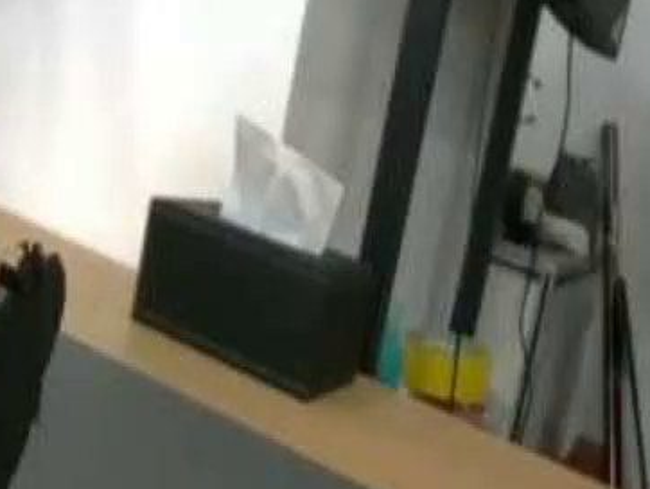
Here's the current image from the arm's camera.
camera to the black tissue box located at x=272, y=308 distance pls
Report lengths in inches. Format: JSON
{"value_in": 31.7}
